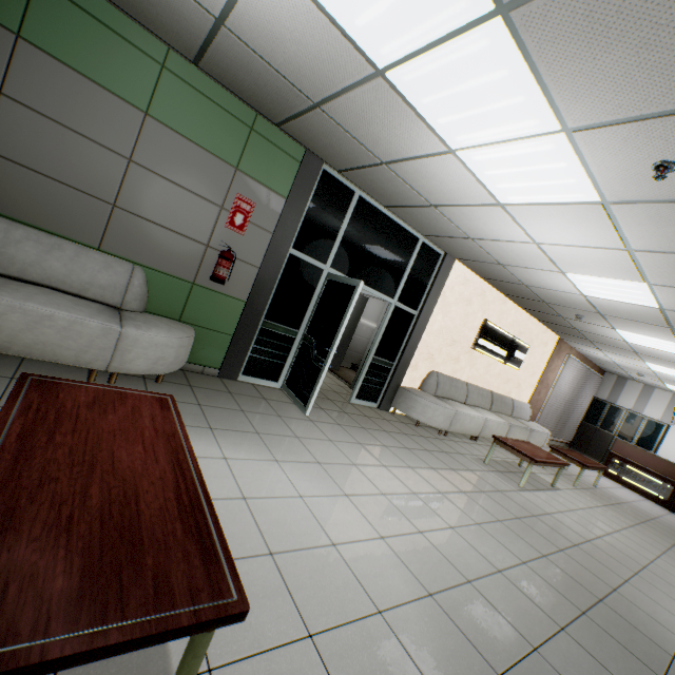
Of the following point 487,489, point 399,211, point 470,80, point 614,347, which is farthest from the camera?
point 614,347

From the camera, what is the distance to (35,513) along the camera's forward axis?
109 cm

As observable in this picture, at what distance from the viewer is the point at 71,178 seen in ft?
10.9

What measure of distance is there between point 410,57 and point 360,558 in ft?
11.4

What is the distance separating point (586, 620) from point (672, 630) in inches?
47.5

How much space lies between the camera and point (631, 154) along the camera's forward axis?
2352mm

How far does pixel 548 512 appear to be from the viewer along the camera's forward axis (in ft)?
15.9

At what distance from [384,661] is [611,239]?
418 centimetres

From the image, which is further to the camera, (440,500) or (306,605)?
(440,500)

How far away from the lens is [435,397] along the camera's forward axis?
22.3 feet

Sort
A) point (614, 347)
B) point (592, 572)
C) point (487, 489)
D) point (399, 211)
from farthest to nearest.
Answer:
1. point (614, 347)
2. point (399, 211)
3. point (487, 489)
4. point (592, 572)

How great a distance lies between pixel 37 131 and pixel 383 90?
10.4 ft

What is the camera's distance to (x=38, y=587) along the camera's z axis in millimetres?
894

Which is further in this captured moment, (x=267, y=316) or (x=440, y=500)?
(x=267, y=316)

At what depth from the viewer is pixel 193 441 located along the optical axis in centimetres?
288

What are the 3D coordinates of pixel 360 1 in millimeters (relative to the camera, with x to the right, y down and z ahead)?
(138, -2049, 2059)

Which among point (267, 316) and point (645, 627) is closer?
point (645, 627)

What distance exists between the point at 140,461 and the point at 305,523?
1359mm

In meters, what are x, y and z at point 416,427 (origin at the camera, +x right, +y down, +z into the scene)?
(1.51, 1.73, 6.47)

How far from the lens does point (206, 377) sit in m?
4.51

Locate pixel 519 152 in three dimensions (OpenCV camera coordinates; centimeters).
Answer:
(151, -154, 280)

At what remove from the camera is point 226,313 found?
4.54 meters

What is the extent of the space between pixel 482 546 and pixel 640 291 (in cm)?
398
